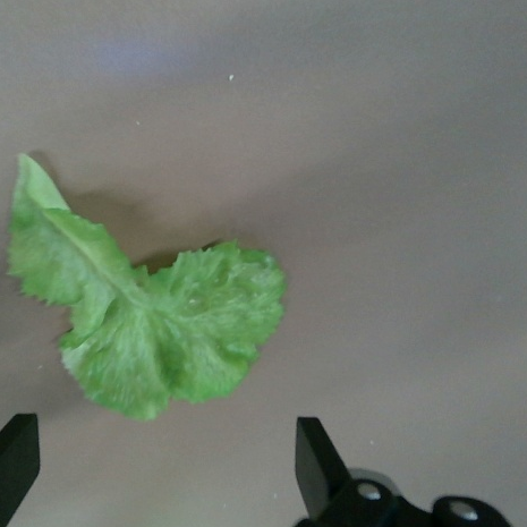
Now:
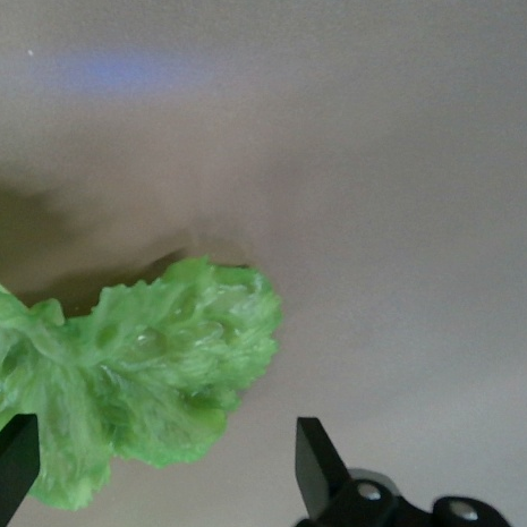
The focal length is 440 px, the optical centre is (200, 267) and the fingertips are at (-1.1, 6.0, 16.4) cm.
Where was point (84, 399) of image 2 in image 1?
[153, 341]
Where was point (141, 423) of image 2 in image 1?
[190, 362]
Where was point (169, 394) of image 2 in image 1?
[209, 343]
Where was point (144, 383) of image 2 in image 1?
[193, 332]
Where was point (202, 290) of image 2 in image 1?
[232, 266]
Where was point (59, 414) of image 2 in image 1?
[138, 349]
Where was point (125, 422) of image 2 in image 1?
[178, 364]
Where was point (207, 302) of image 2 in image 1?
[236, 273]
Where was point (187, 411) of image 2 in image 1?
[221, 357]
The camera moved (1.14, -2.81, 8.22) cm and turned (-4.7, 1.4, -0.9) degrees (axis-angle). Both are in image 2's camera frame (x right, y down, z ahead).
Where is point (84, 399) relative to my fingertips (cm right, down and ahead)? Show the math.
Same point in image 1: (153, 341)
Lens distortion: small
With the camera's turn undone = (153, 341) rotated by (4.7, -1.4, 0.9) degrees = (142, 304)
Disparity in y = 304 - 399 = -95 px
Pixels from centre = 304 - 267 = 37 px
Depth = (focal length × move down - pixels from centre × move ahead) / disparity = (440 × (-2.81) - 37 × 8.22) / (-95) = (-1236.4 - 304.14) / (-95) = -1540.54 / (-95) = 16.2 cm
Right of the camera = (x - centre x) × depth / focal length = (84 - 200) × 16.2 / 440 = -4.3 cm
Down from the camera = (y - centre y) × depth / focal length = (399 - 267) × 16.2 / 440 = 4.9 cm
Offset = (right, down, depth) - fingertips = (-4.3, 4.9, 16.2) - (-1.1, 6.0, 16.4) = (-3.2, -1.1, -0.2) cm
Would closing now pinch that exact spot? maybe
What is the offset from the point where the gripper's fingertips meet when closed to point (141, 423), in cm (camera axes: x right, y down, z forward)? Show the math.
Same point in image 1: (190, 362)
Lens distortion: small
With the camera's turn undone = (190, 362) rotated by (4.7, -1.4, 0.9) degrees = (178, 325)
Disparity in y = 325 - 423 = -98 px
Pixels from centre = 325 - 267 = 58 px
Depth = (focal length × move down - pixels from centre × move ahead) / disparity = (440 × (-2.81) - 58 × 8.22) / (-98) = (-1236.4 - 476.76) / (-98) = -1713.16 / (-98) = 17.5 cm
Right of the camera = (x - centre x) × depth / focal length = (141 - 200) × 17.5 / 440 = -2.3 cm
Down from the camera = (y - centre y) × depth / focal length = (423 - 267) × 17.5 / 440 = 6.2 cm
Offset = (right, down, depth) - fingertips = (-2.3, 6.2, 17.5) - (-1.1, 6.0, 16.4) = (-1.2, 0.2, 1.1) cm
Would closing now pinch that exact spot? maybe
